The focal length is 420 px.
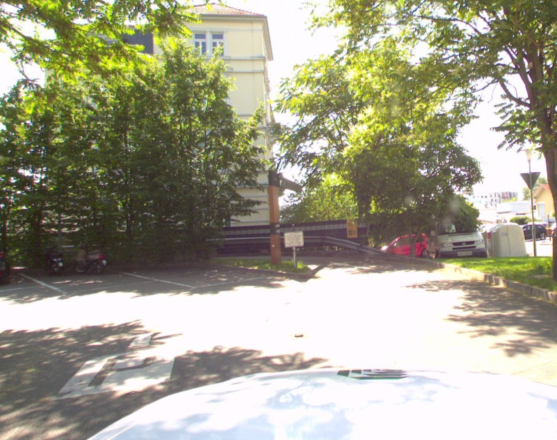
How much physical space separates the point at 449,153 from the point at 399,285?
29.1 ft

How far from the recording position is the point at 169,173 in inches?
691

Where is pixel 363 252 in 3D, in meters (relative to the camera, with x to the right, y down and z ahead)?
(3.79, 1.38, 17.93)

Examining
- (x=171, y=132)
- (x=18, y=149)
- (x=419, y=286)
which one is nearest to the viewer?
(x=419, y=286)

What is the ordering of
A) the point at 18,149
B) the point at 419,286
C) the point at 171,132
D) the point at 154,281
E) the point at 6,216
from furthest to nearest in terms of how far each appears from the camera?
the point at 6,216 → the point at 18,149 → the point at 171,132 → the point at 154,281 → the point at 419,286

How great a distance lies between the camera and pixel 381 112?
950 centimetres

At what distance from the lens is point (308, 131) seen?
19576 millimetres

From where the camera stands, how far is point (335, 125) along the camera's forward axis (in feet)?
63.8

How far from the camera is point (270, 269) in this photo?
13.9 meters

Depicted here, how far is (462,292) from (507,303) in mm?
1414

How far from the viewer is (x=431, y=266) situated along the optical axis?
12366 millimetres

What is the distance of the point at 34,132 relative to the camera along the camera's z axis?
1769 centimetres

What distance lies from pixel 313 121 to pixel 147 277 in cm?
998

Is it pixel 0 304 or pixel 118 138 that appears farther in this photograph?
pixel 118 138

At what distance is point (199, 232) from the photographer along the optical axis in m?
18.1

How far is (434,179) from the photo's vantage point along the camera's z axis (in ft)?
51.6

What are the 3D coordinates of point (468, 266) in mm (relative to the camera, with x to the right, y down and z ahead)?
(5192, 1252, 10713)

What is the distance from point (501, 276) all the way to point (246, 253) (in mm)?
14919

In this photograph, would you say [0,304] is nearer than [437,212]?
Yes

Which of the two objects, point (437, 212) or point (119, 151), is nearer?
point (437, 212)

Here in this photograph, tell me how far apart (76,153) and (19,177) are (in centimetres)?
202

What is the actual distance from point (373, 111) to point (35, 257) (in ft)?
51.7

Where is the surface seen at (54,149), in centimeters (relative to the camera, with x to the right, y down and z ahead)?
(-784, -257, 1735)
